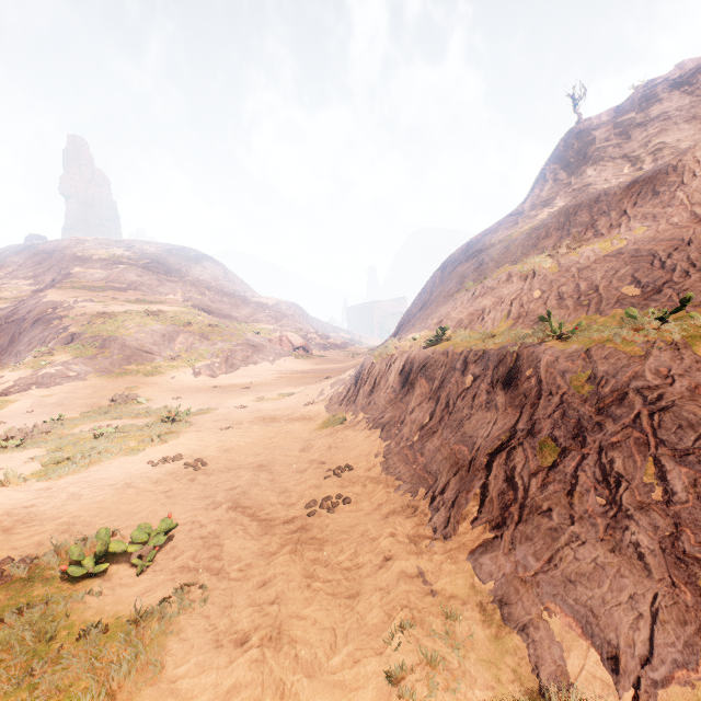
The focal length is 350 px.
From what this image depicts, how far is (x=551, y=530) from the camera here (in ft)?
11.6

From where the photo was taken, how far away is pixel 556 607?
2975 millimetres

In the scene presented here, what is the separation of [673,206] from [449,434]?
9.65 m

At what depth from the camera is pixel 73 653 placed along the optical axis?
11.2 feet

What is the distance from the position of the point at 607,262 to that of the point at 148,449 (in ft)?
44.8

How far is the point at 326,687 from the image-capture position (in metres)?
2.93

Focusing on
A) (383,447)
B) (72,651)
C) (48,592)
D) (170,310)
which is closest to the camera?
(72,651)

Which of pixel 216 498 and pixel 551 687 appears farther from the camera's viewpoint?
pixel 216 498

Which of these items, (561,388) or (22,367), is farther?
(22,367)

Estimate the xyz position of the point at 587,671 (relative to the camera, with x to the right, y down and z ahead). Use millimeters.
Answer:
(1724, 2338, 2549)

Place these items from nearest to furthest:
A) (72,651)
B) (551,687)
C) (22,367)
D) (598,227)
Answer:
(551,687), (72,651), (598,227), (22,367)

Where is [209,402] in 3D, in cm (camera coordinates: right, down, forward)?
(-699, 258, 1741)

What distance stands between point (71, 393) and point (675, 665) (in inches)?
1012

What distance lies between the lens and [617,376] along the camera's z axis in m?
4.61

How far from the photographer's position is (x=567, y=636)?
9.12 feet

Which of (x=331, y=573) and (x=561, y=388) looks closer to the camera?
(x=331, y=573)

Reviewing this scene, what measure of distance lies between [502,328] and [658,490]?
6972mm

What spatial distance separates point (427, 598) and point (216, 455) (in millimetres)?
7058

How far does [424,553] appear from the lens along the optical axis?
4.19 m

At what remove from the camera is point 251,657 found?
324 cm

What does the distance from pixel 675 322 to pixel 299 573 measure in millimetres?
6024

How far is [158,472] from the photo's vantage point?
322 inches

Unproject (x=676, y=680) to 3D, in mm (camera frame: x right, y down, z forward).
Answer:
(2201, 2230, 2367)
